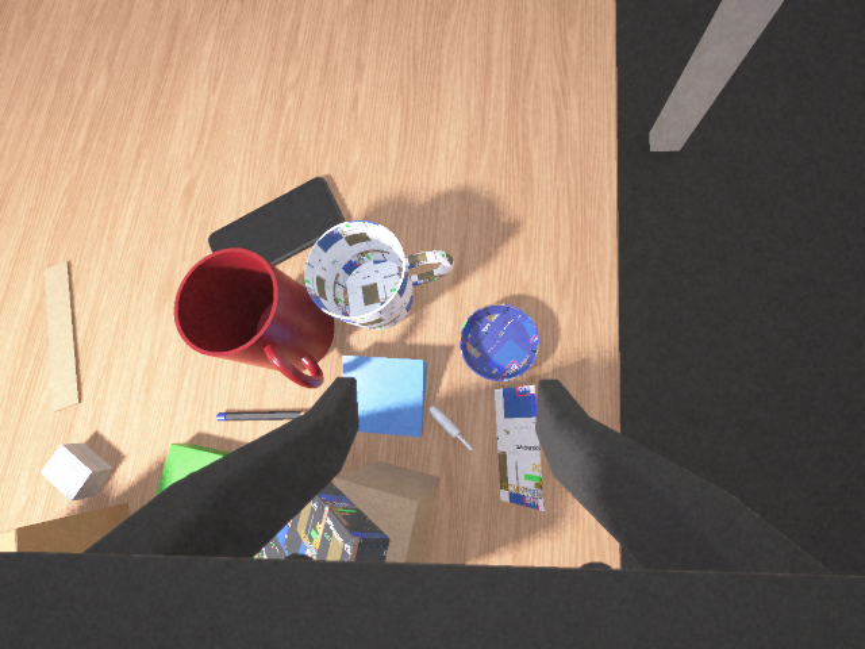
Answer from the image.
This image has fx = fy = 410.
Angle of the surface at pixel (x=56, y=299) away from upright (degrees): 90°
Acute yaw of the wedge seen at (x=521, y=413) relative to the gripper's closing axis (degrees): 88°
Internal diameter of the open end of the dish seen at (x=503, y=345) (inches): 2.6 inches
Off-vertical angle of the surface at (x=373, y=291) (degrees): 90°
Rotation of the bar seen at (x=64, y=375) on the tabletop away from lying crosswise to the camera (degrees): 72°
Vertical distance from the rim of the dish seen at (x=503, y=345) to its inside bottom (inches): 0.6 inches
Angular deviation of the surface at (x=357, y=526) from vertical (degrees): 0°
